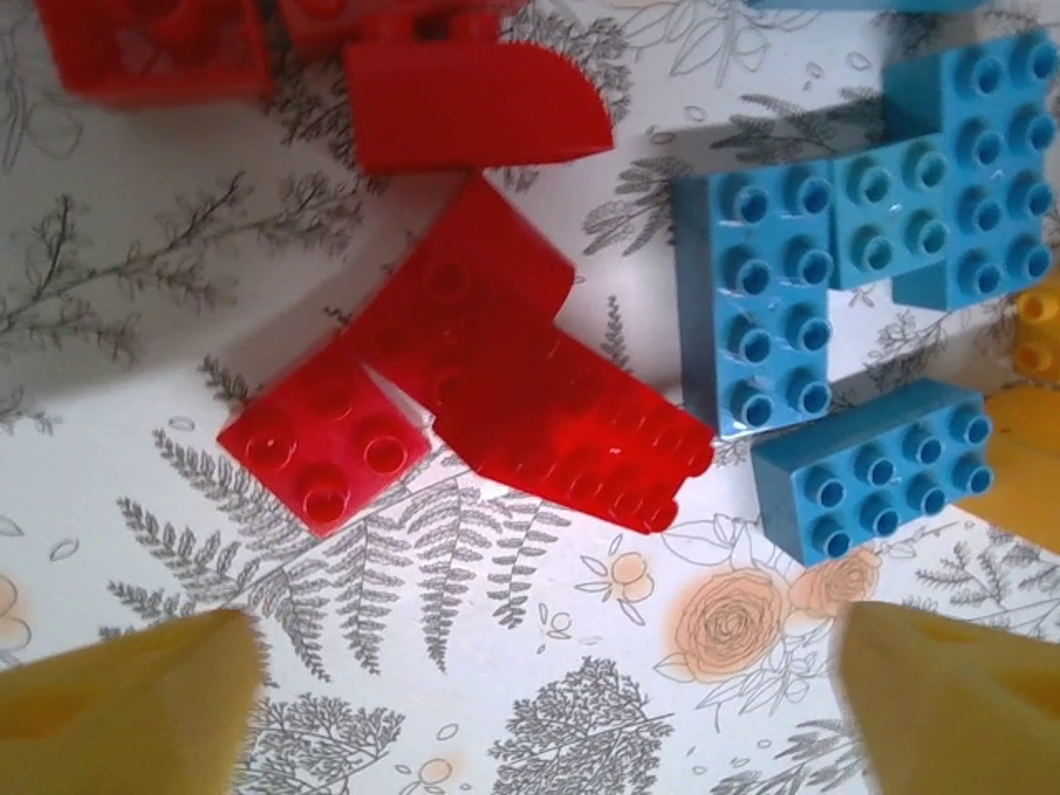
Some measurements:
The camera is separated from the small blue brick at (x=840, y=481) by 17cm.
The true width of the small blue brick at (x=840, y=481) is 4cm.
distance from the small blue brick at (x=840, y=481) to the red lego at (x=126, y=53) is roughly 18cm
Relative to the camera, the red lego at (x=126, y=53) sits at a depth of 11cm.
